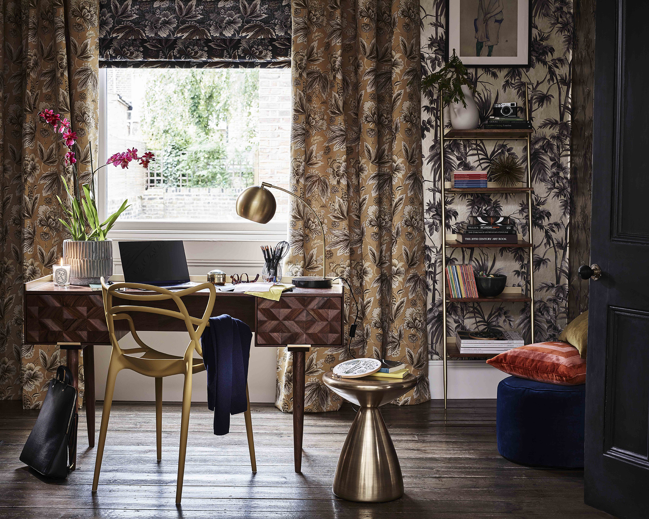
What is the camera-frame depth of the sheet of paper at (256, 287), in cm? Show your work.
Opposite edges: (234, 286), (272, 285)
True size across the view ≈ 18.2 cm
Size in pixels = √((272 - 234)² + (286 - 285)²) = 38 px
Focal length ≈ 560 px
Depth = focal length × true size / size in pixels = 560 × 18.2 / 38 = 268.2 cm
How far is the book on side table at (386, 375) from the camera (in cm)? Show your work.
Opposite edges: (367, 376), (408, 371)
True size across the view ≈ 16.1 cm
Size in pixels = √((408 - 367)² + (376 - 371)²) = 41 px
Depth = focal length × true size / size in pixels = 560 × 16.1 / 41 = 219.9 cm
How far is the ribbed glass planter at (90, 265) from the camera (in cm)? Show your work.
Opposite edges: (64, 262), (112, 262)
True size across the view ≈ 23.1 cm
Size in pixels = 112 - 64 = 48 px
Depth = focal length × true size / size in pixels = 560 × 23.1 / 48 = 269.5 cm
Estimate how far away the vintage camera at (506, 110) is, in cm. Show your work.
Opposite edges: (492, 109), (518, 109)
True size across the view ≈ 15.1 cm
Size in pixels = 518 - 492 = 26 px
Depth = focal length × true size / size in pixels = 560 × 15.1 / 26 = 325.2 cm
